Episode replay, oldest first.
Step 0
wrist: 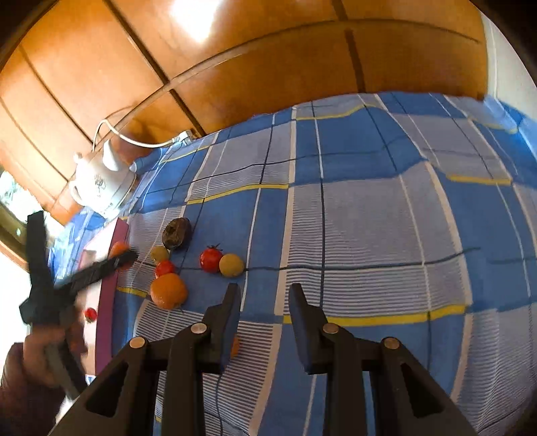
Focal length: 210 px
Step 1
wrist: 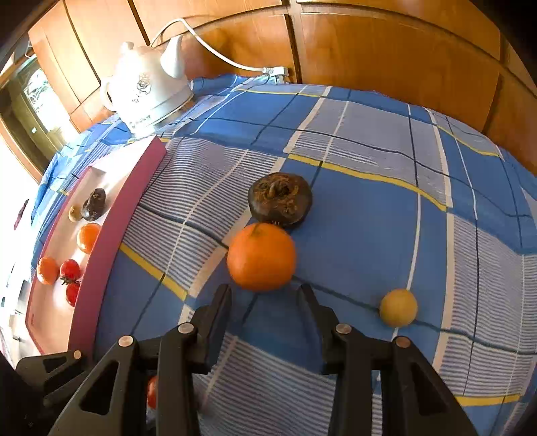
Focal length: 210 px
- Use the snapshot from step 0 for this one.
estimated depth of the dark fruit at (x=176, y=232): 24.9 cm
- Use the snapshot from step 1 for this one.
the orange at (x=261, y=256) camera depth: 10.5 cm
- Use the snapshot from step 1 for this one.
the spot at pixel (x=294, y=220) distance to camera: 14.0 cm
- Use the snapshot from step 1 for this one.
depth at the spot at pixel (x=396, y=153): 17.1 cm
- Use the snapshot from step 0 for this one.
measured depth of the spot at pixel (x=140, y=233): 31.3 cm
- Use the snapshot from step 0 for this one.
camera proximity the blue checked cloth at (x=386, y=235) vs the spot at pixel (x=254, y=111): the blue checked cloth at (x=386, y=235)
